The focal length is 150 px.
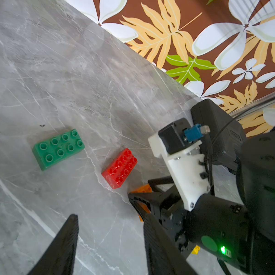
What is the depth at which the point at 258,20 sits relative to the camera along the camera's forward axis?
489 millimetres

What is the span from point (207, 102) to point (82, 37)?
0.412 meters

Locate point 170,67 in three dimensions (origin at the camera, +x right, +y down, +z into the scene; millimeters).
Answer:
(112, -237, 587)

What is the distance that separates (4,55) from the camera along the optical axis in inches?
8.06

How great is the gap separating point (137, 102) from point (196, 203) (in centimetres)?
25.5

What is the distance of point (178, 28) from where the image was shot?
47.8 centimetres

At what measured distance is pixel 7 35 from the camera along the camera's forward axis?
0.218 meters

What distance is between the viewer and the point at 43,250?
16.0cm

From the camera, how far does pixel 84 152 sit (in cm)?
24.1

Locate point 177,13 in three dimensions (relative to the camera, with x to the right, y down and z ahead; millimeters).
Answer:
(104, -316, 443)

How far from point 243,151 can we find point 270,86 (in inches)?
29.54

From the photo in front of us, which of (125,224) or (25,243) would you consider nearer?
(25,243)

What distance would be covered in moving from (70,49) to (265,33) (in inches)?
22.36

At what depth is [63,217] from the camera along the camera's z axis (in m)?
0.186

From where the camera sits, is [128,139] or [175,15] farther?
[175,15]

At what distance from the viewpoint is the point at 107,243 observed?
0.704 ft

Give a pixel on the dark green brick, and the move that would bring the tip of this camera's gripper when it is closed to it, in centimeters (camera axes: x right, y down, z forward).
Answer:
[58,149], offset (-9.0, -3.5, 9.9)
